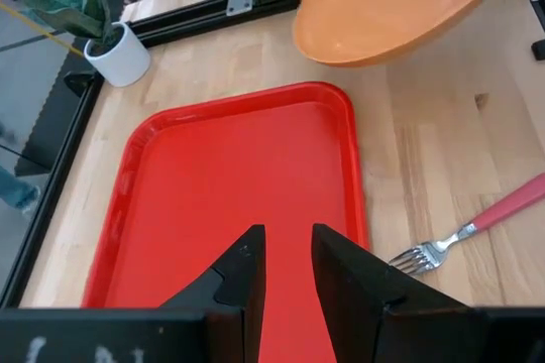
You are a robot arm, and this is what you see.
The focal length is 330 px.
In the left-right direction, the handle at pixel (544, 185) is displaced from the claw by eleven inches right.
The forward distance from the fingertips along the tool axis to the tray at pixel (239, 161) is fourteen inches.
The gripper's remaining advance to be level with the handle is eight inches.
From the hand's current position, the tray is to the left.
